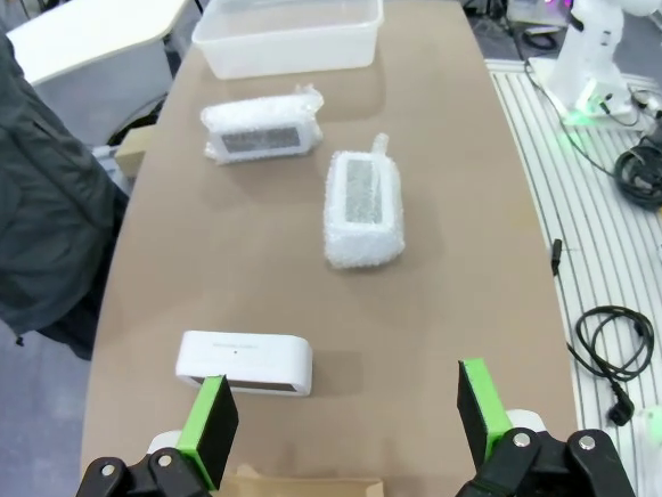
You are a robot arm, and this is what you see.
The surface at (x=303, y=250) is how far from the camera? Use a full sentence. Answer: The camera's distance to the surface at (x=303, y=250) comes out to 521 mm.
The surface at (x=283, y=438) is how far from the camera? Use a full sentence. Answer: The camera's distance to the surface at (x=283, y=438) comes out to 410 mm.
The surface at (x=321, y=88) is how far from the camera? Use a full sentence. Answer: The camera's distance to the surface at (x=321, y=88) comes out to 671 mm.
The surface at (x=425, y=246) is how far from the camera? Use a full sentence. Answer: The camera's distance to the surface at (x=425, y=246) comes out to 507 mm.
The surface at (x=444, y=31) is how far from the camera? Use a full sentence. Answer: The camera's distance to the surface at (x=444, y=31) comes out to 737 mm.
